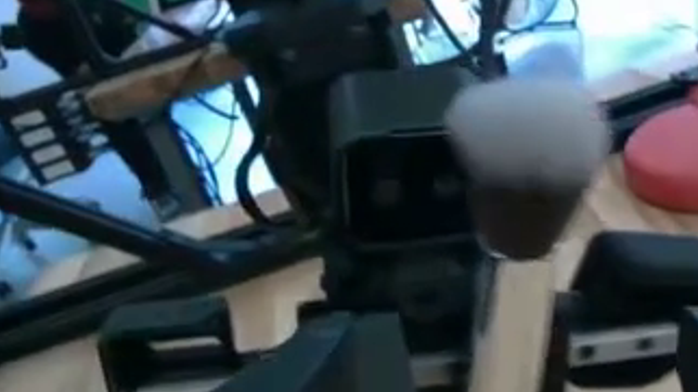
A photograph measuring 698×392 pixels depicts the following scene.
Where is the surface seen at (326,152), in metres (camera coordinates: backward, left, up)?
(-0.263, 0.007, 0.016)

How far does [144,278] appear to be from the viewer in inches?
25.95

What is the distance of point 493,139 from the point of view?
9.9 cm

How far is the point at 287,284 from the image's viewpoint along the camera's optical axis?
0.599 meters

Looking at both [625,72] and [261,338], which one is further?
[625,72]

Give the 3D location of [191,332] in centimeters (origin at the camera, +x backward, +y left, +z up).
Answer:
(-19.3, 4.0, -3.6)

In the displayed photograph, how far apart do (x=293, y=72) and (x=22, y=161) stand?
1.622m

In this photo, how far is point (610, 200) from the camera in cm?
53.5

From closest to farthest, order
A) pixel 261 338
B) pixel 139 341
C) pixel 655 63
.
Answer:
pixel 139 341 → pixel 261 338 → pixel 655 63

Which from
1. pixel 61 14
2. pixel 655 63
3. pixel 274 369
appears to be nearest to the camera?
pixel 274 369

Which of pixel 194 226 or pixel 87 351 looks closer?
pixel 87 351

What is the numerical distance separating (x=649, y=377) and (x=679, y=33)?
10.673 ft

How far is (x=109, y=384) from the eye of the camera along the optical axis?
0.680 ft

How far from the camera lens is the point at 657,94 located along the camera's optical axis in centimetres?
63.0

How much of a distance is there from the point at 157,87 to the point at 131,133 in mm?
168

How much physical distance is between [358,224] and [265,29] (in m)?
0.079

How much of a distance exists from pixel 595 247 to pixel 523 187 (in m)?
0.125

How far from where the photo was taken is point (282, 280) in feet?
1.994

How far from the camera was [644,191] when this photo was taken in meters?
0.511

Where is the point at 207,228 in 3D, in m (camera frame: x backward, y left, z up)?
(-0.749, 0.140, -0.034)

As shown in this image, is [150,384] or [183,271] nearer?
[150,384]

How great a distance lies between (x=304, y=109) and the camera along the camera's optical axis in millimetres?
259

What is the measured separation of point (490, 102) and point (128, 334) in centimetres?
12.8
